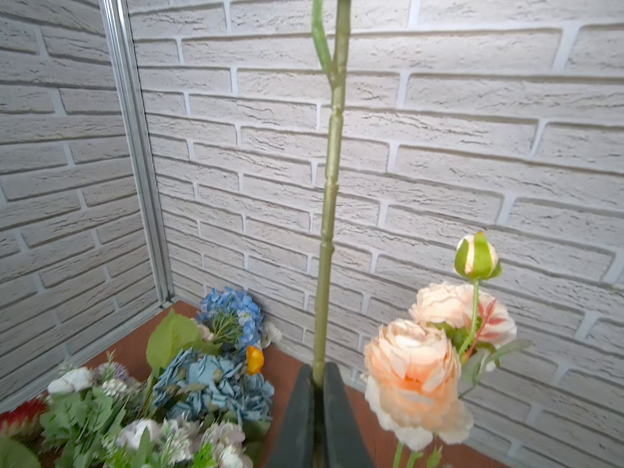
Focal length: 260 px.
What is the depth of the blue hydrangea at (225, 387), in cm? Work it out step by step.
Physical size ≈ 20.5 cm
Edges: (157, 381), (274, 392)
Size in pixels = √((274 - 157)² + (392 - 381)²) = 118 px
Depth = focal length × physical size / size in pixels = 260 × 20.5 / 118 = 45.2 cm
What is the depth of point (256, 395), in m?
0.495
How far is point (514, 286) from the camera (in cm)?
41.0
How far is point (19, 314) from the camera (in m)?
0.534
